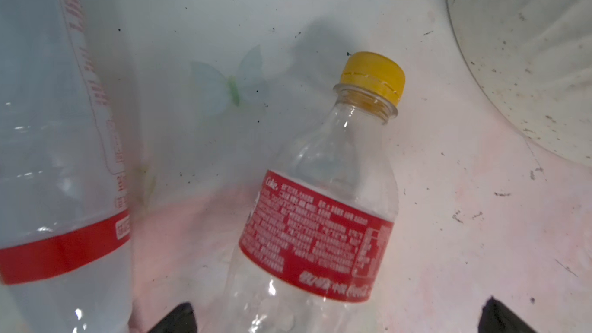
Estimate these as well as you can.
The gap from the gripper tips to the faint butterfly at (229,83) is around twelve centimetres.
